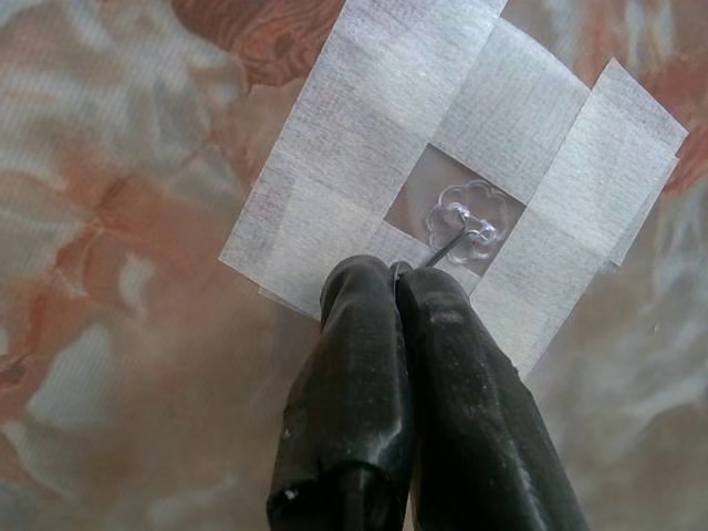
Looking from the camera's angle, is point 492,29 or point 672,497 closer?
point 492,29

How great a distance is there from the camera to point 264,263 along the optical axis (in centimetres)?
12.1

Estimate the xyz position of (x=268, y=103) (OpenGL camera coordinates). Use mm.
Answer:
(-20, 38, -109)

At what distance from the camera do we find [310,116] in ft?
0.36

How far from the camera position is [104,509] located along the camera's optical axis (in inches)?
5.44

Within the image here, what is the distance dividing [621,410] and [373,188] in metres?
0.13

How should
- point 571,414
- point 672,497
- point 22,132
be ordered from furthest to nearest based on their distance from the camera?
point 672,497 → point 571,414 → point 22,132

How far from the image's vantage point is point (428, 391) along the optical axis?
2.39 inches

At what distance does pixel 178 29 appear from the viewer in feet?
0.33

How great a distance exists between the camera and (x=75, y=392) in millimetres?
124

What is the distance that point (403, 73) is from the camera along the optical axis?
4.38 inches

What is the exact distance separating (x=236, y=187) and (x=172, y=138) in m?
0.02

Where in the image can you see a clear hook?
[467, 222]

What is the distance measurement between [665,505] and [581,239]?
0.14m

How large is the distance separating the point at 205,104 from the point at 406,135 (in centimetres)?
5.0

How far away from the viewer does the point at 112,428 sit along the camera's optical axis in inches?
5.09

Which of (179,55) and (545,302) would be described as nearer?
(179,55)

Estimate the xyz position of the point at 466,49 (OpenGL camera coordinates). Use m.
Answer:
(0.029, 0.053, -0.112)
